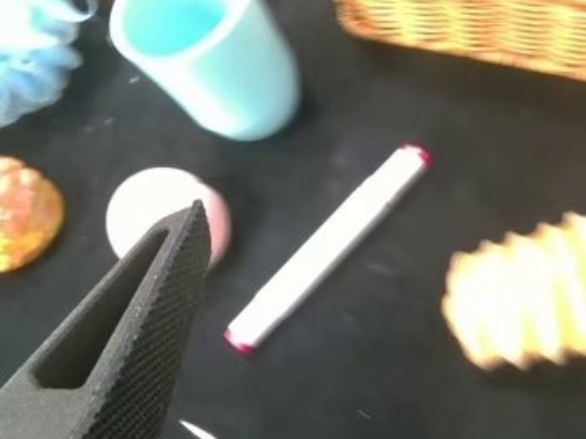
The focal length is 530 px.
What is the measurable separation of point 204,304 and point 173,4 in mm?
177

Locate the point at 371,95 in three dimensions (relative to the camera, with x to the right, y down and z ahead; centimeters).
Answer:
(5.2, -8.0, 34.3)

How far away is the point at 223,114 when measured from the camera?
327 millimetres

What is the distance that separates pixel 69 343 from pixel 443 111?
27.7cm

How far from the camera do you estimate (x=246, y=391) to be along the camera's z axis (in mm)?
301

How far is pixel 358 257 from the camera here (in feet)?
1.003

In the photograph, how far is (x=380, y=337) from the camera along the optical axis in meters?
0.284

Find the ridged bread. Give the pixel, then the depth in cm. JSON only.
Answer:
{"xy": [547, 291], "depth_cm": 21.7}

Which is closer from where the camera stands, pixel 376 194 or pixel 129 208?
pixel 376 194

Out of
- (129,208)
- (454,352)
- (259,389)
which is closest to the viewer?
(454,352)

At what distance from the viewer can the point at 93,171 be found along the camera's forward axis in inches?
16.21

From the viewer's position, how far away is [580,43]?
10.53 inches

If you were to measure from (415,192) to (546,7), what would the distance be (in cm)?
11.8

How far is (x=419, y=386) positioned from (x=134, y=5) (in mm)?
259

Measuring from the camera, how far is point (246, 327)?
0.302 metres

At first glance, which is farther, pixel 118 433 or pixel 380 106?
pixel 380 106

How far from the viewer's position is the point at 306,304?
0.307 metres

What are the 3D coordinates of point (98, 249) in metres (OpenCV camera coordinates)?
(-0.132, 0.021, 0.381)
